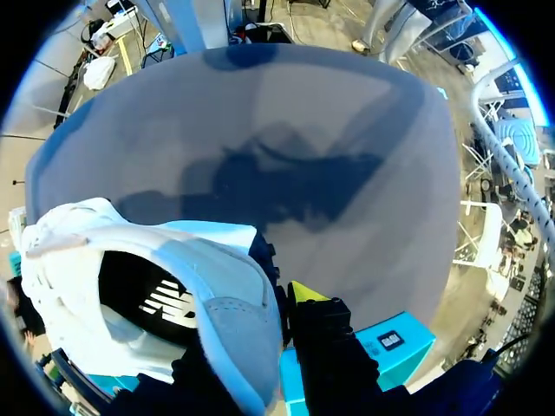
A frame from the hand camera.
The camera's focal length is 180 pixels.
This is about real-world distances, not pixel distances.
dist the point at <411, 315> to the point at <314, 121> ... 0.53 m
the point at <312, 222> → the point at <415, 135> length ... 0.32 m
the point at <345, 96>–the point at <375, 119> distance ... 0.07 m
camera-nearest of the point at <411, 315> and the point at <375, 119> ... The point at <375, 119>
